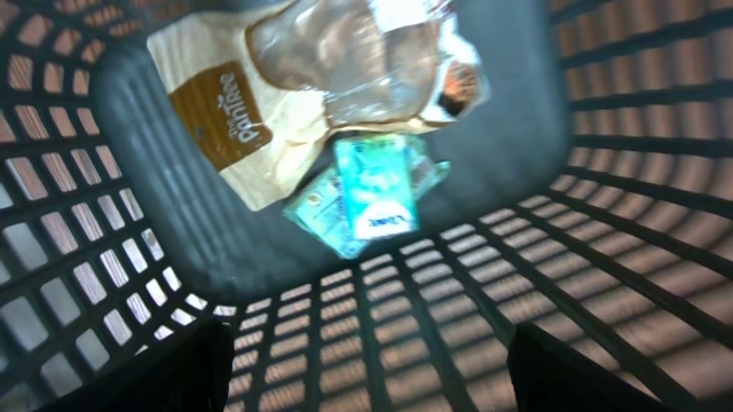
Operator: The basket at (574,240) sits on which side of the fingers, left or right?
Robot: Right, as far as I can tell.
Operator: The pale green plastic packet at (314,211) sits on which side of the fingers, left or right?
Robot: Left, as far as I can tell.
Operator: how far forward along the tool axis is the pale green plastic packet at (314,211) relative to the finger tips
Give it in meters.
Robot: 0.192 m in the pointing direction.
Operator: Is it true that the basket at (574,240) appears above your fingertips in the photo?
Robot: Yes.
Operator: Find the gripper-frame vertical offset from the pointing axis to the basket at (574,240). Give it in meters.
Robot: The gripper's vertical error to the basket at (574,240), expressed in its own frame, is 0.055 m down.
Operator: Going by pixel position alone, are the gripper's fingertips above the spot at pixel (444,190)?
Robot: No.
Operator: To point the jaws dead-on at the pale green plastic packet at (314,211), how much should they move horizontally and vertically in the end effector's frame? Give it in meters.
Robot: The gripper should go 0.042 m to the left and 0.060 m down.
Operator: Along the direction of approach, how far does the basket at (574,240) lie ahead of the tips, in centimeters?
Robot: Around 13.8 cm to go.
